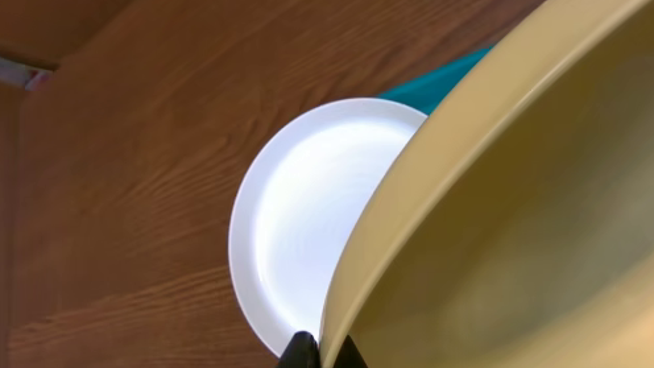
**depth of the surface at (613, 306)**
The depth is 145 millimetres.

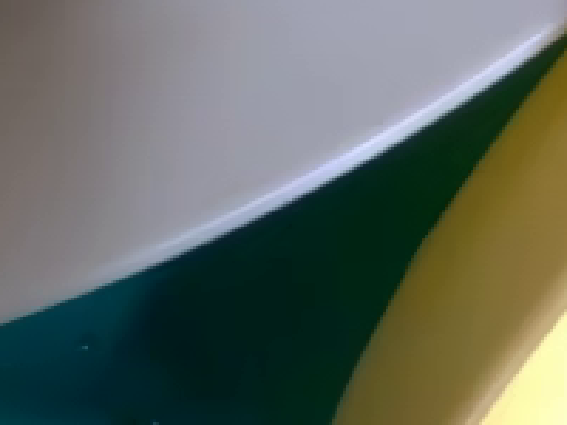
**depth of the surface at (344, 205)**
The depth is 88 millimetres.

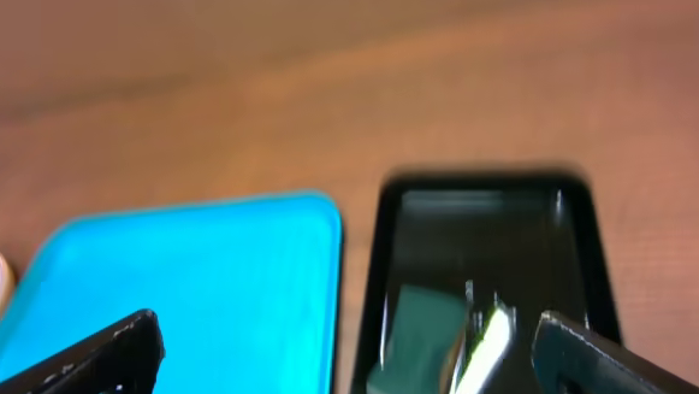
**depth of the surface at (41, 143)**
The depth is 728 millimetres.

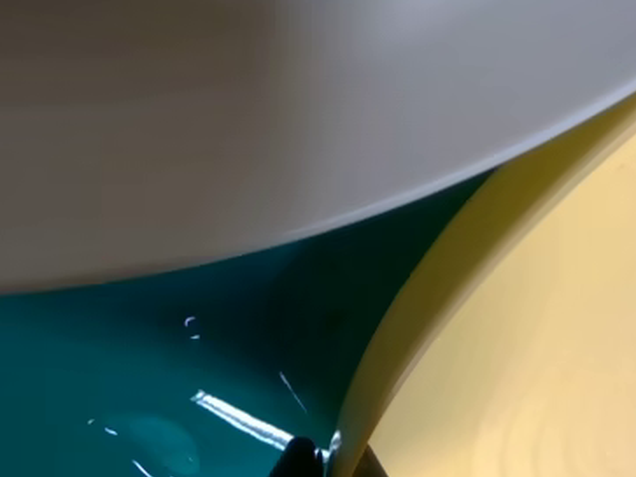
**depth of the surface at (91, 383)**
The depth is 96 millimetres.

